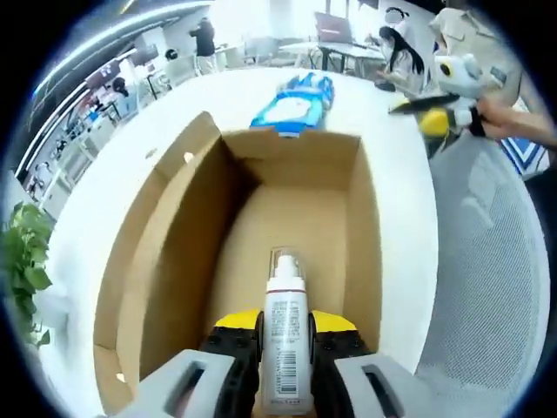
Q1. Would you say point <216, 163> or the white spray bottle located at <286, 335> is farther from the camera?
A1. Point <216, 163>.

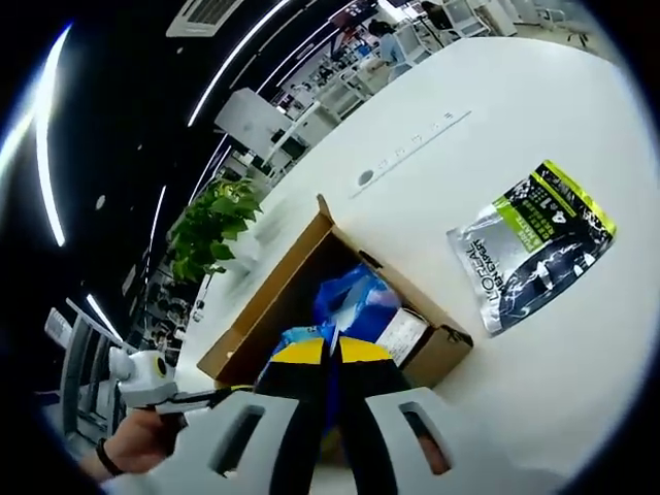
Q2. Would you say point <425, 266> or point <448, 171> is farther from the camera?
A2. Point <448, 171>.

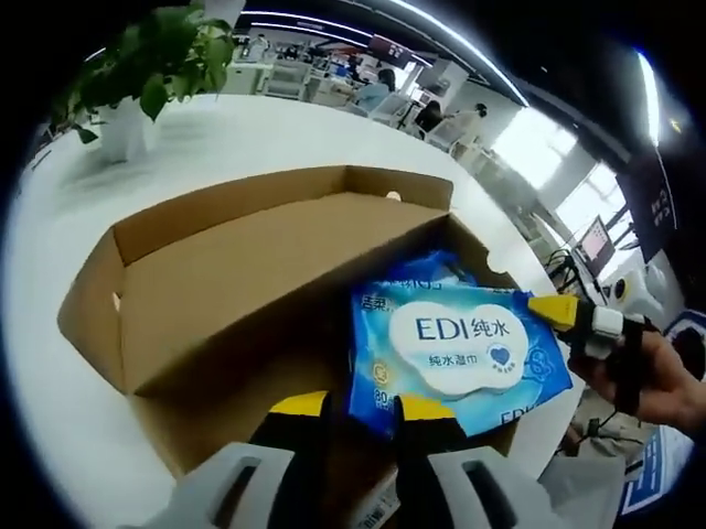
Q3. Would you say the open shoe box located at <254, 277> or point <440, 148> is farther from the camera?
A3. Point <440, 148>.

